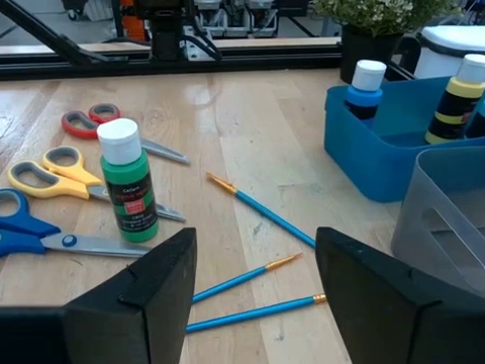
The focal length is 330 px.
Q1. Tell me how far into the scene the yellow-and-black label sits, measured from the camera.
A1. Approximately 33.7 centimeters

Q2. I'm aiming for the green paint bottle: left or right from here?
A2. Left

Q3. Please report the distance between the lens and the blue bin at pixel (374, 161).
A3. Approximately 28.6 centimeters

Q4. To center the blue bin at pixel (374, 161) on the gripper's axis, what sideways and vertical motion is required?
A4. Right: 12.0 centimeters, then down: 2.5 centimeters

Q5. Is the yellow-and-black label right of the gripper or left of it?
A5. Right

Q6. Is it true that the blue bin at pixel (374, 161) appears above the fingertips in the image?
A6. Yes

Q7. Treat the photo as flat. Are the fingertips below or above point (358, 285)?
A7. Above

